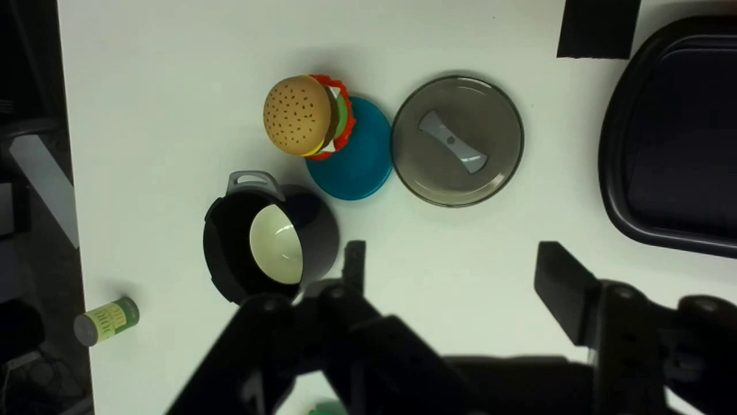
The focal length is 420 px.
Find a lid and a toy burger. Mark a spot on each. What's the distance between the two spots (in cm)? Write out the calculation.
Lid: pixel (458, 141), depth ≈ 37.5 cm
Toy burger: pixel (303, 119), depth ≈ 36.3 cm
Gap across the image ≈ 13.7 cm
Depth gap = 37.5 - 36.3 = 1.2 cm
Straight-line distance = sqrt(gap across the image^2 + depth gap^2) = sqrt(13.7^2 + 1.2^2) = 13.8 cm
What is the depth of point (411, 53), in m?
0.381
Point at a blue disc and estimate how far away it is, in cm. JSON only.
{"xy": [357, 170], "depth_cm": 41.6}
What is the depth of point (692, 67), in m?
0.300
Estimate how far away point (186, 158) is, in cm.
50.6
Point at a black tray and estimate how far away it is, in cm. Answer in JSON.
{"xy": [684, 144], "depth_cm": 31.1}
